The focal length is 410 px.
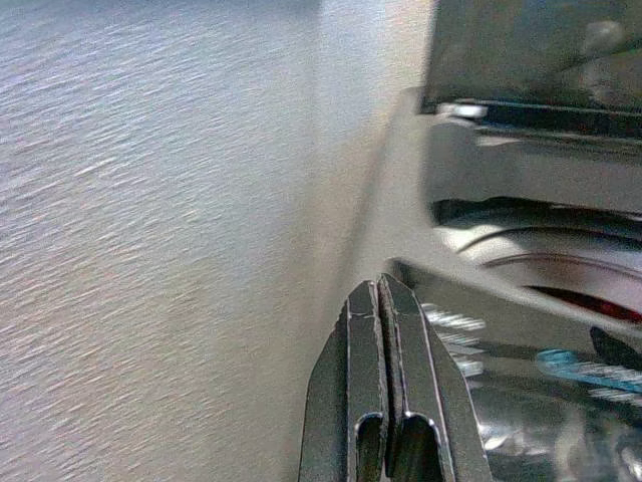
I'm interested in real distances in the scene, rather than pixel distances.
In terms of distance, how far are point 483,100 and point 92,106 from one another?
14.25 inches

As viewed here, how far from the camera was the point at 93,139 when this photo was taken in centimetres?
18.6

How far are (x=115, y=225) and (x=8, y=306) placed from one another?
6.3 cm

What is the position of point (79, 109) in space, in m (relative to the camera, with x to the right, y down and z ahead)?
(-0.107, -0.055, 0.176)

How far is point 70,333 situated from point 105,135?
9.5 centimetres

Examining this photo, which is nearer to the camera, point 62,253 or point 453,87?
point 62,253

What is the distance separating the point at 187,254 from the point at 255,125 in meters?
0.151

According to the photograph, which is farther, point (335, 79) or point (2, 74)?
point (335, 79)

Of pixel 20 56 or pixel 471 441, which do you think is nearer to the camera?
pixel 471 441

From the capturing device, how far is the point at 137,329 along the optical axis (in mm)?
236

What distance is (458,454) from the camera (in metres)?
0.064

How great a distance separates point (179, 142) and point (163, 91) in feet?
0.105

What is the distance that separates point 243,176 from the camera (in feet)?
1.152

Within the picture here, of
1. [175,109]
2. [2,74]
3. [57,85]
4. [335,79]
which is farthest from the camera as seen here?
[335,79]

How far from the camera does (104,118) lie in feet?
0.628

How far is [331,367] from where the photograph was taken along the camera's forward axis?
0.080 meters

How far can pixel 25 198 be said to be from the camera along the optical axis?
0.158m

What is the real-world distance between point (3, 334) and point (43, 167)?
0.223ft

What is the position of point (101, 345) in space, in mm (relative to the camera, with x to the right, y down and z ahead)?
(-116, 56, 211)

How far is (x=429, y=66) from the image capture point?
0.424m

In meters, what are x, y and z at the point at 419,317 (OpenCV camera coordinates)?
(0.020, 0.017, 0.087)

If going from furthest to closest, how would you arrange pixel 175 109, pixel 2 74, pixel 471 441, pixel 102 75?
pixel 175 109 > pixel 102 75 > pixel 2 74 > pixel 471 441

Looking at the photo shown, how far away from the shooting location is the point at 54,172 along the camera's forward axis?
168 millimetres
